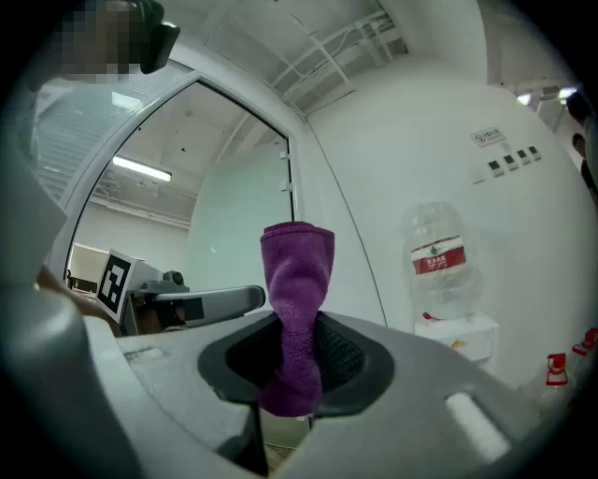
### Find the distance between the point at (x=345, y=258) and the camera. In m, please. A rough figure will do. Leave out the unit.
0.86

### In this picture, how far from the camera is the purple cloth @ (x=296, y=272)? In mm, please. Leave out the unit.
101

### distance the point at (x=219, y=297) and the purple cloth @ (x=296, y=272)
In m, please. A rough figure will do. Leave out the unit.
0.08

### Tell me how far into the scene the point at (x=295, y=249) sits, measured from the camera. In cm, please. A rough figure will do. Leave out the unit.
10

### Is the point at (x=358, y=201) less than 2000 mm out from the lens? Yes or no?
Yes.

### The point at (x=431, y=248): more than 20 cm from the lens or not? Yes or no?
Yes.

